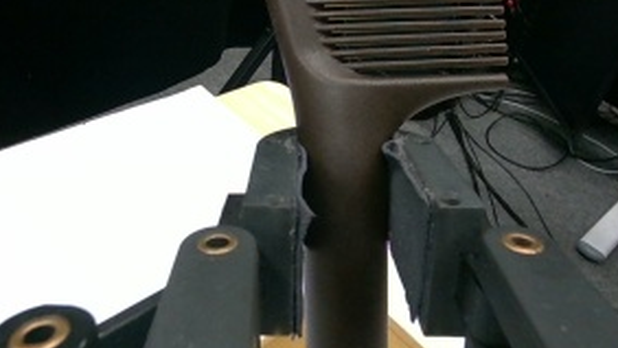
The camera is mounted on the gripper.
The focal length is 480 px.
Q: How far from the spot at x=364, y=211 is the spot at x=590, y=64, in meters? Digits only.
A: 1.533
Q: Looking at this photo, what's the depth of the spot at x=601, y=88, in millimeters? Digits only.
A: 1336
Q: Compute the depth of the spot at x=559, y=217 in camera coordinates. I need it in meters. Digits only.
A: 1.344
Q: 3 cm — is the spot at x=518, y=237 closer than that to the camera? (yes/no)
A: No.
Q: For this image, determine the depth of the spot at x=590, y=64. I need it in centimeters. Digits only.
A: 136.2
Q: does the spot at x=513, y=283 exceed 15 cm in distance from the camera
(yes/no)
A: No.
